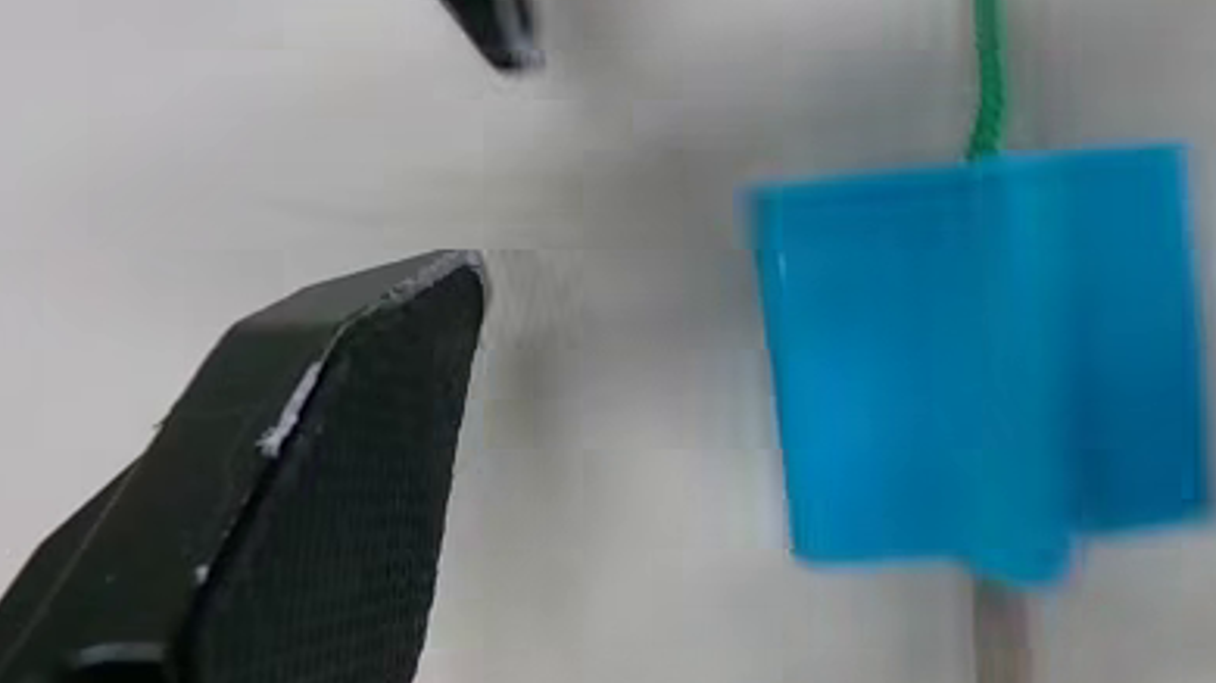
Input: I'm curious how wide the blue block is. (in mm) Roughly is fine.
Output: 32 mm
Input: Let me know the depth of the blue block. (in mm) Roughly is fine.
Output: 91 mm
